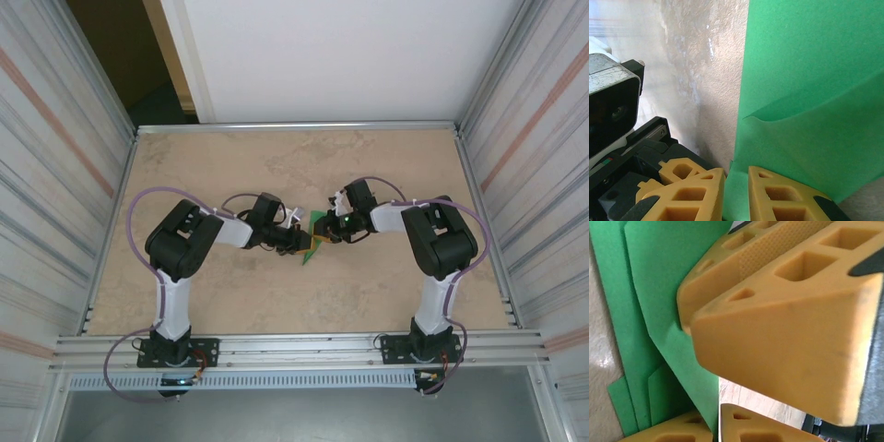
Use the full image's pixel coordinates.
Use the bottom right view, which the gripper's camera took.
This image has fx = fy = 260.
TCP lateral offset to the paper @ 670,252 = left 1.3cm
